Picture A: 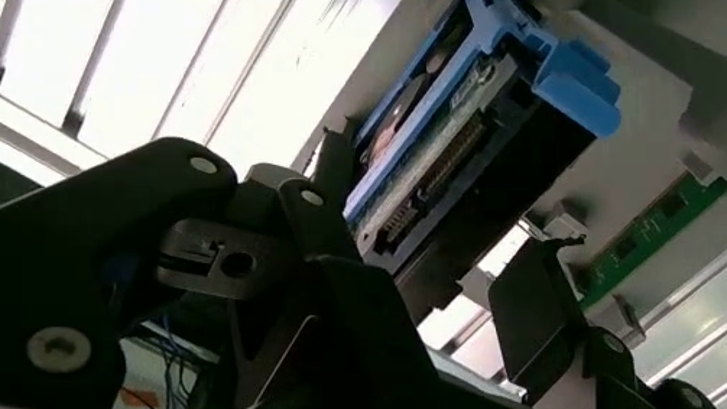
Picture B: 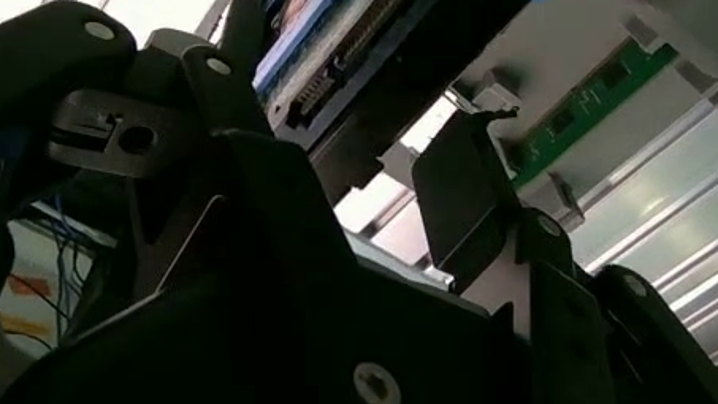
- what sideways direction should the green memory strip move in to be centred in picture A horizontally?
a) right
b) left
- b
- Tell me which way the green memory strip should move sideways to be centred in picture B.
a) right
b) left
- b
